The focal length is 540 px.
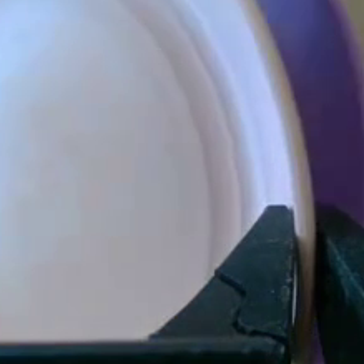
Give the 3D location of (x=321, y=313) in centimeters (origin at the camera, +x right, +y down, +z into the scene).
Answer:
(2.3, 2.2, 8.9)

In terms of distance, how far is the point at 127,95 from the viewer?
15.2 centimetres

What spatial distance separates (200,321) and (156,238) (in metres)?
0.09

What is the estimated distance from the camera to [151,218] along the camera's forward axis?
0.15 m

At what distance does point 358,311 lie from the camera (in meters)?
0.07

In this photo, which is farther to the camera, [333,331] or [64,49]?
[64,49]

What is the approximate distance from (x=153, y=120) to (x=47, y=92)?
41 millimetres

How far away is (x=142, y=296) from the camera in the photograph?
0.16 meters

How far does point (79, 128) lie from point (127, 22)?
3.6 centimetres

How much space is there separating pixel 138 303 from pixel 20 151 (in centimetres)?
6.2

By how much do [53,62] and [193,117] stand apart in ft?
0.17

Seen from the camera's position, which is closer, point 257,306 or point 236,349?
point 236,349

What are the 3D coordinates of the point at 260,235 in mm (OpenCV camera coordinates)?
(13, 9, 89)

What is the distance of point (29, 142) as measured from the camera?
175 mm

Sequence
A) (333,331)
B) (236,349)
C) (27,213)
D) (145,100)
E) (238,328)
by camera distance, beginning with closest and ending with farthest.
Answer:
(236,349) → (238,328) → (333,331) → (145,100) → (27,213)

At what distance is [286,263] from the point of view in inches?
3.05

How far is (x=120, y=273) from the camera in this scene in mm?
160

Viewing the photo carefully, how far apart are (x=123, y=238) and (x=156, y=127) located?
0.03 meters

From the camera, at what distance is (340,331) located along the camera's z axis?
0.08 meters

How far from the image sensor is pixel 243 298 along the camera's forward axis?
68mm

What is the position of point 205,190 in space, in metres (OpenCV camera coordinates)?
(0.006, 0.002, 0.140)

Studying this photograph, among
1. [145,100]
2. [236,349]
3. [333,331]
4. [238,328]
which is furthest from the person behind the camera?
[145,100]

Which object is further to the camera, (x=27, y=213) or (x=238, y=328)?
(x=27, y=213)
